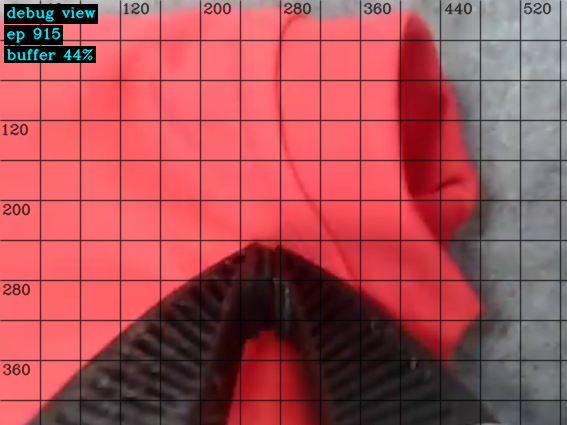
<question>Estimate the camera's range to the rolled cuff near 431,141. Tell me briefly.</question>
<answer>Looks like 11.5 centimeters.</answer>
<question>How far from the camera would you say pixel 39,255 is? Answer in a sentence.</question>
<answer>I'd estimate 13.4 centimeters.</answer>
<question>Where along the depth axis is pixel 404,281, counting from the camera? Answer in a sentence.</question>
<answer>Its depth is about 11.6 centimeters.</answer>
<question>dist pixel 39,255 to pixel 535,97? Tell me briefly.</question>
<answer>Around 11.0 centimeters, point to point.</answer>
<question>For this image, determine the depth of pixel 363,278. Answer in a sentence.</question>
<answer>Pixel 363,278 sits about 11.9 centimeters away.</answer>
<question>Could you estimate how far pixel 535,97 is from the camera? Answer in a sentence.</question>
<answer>That's 11.5 centimeters.</answer>
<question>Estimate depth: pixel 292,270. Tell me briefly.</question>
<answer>11.7 centimeters or so.</answer>
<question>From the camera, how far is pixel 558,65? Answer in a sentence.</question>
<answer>That's 11.4 centimeters.</answer>
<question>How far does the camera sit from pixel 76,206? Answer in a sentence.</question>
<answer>It's roughly 13.2 centimeters from the lens.</answer>
